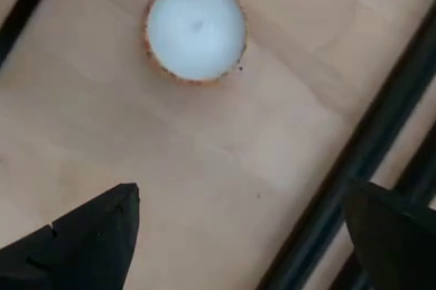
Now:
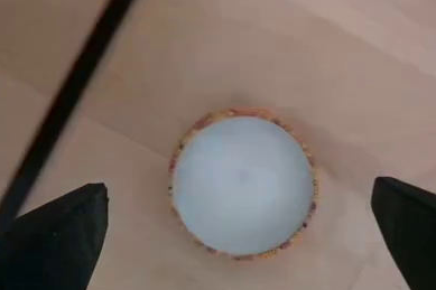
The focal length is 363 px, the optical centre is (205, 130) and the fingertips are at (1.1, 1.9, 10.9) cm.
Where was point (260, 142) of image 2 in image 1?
[212, 0]
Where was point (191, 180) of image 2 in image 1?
[161, 22]
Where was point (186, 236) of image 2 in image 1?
[152, 66]
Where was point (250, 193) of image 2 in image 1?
[202, 37]
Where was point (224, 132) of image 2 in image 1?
out of view
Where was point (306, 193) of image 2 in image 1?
[241, 40]
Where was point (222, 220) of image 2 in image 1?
[181, 53]
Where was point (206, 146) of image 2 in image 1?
out of view
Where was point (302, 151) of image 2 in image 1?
[239, 9]
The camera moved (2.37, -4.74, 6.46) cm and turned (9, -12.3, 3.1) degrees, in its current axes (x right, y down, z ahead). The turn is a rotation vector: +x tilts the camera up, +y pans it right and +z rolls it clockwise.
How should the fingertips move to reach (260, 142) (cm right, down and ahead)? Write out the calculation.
In image 1: (212, 0)
Lens distortion: small
With the camera's turn undone = (212, 0) rotated by (-9, 12.3, -3.1) degrees = (284, 57)
Shift in y = 57 − 142 = -85 px
Pixels from centre = 57 − 130 = -73 px
Depth = (focal length × move down − pixels from centre × move ahead) ÷ shift = (363 × (-4.74) − (-73) × 6.46) ÷ (-85) = (-1720.62 − (-471.58)) ÷ (-85) = -1249.04 ÷ (-85) = 14.7 cm
Right of the camera = (x − centre x) × depth ÷ focal length = (260 − 205) × 14.7 ÷ 363 = 2.2 cm
Down from the camera = (y − centre y) × depth ÷ focal length = (142 − 130) × 14.7 ÷ 363 = 0.5 cm
Offset = (right, down, depth) − fingertips = (2.2, 0.5, 14.7) − (1.1, 1.9, 10.9) = (1.1, -1.4, 3.8) cm
Between the fingers? no
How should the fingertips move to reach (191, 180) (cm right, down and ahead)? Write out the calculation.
In image 1: (161, 22)
Lens distortion: small
With the camera's turn undone = (161, 22) rotated by (-9, 12.3, -3.1) degrees = (235, 83)
Shift in y = 83 − 180 = -97 px
Pixels from centre = 83 − 130 = -47 px
Depth = (focal length × move down − pixels from centre × move ahead) ÷ shift = (363 × (-4.74) − (-47) × 6.46) ÷ (-97) = (-1720.62 − (-303.62)) ÷ (-97) = -1417 ÷ (-97) = 14.6 cm
Right of the camera = (x − centre x) × depth ÷ focal length = (191 − 205) × 14.6 ÷ 363 = -0.6 cm
Down from the camera = (y − centre y) × depth ÷ focal length = (180 − 130) × 14.6 ÷ 363 = 2.0 cm
Offset = (right, down, depth) − fingertips = (-0.6, 2.0, 14.6) − (1.1, 1.9, 10.9) = (-1.7, 0.1, 3.7) cm
Between the fingers? no
